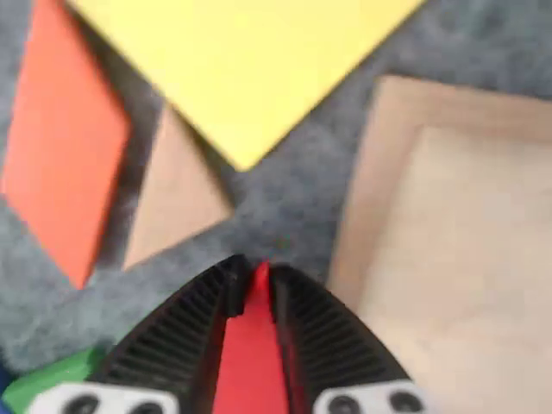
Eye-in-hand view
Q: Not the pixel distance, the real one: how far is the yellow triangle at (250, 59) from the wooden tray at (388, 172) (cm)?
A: The distance is about 4.6 centimeters.
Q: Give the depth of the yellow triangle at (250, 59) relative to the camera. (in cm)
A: I'd estimate 9.1 centimeters.
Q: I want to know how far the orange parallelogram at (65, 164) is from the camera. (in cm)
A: Maybe 10.1 centimeters.
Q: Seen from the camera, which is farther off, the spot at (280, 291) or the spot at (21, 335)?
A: the spot at (21, 335)
